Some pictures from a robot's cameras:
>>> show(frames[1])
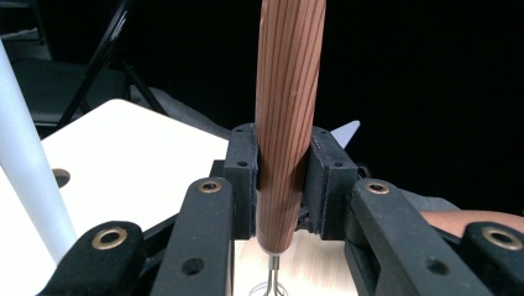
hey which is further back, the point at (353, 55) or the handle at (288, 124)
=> the point at (353, 55)
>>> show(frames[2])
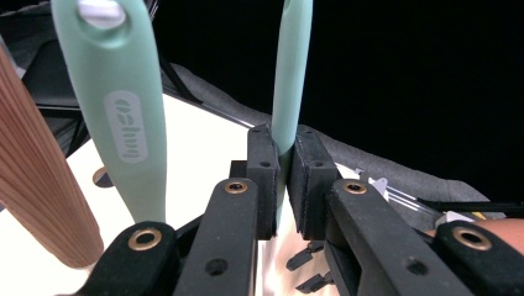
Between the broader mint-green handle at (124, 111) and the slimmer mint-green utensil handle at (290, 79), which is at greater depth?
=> the slimmer mint-green utensil handle
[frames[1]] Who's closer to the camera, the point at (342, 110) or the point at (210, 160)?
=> the point at (210, 160)
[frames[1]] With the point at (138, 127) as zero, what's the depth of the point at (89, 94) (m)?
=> around 0.413 m
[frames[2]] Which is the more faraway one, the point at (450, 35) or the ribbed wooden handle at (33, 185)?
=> the point at (450, 35)
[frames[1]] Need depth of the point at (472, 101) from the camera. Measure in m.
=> around 1.090 m
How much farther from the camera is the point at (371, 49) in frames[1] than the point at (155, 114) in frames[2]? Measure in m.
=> 1.010 m
